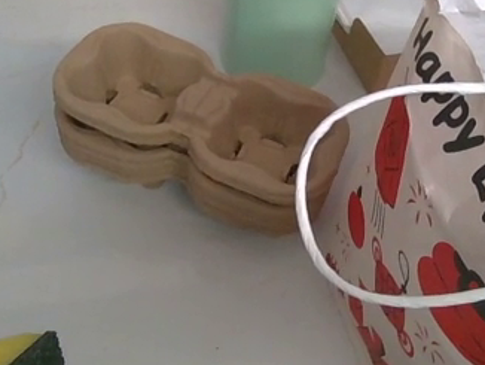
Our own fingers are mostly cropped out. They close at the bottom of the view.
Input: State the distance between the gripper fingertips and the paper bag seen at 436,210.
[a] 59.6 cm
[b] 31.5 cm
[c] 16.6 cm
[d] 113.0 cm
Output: c
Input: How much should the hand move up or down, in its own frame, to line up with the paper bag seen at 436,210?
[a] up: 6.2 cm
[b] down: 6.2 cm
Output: b
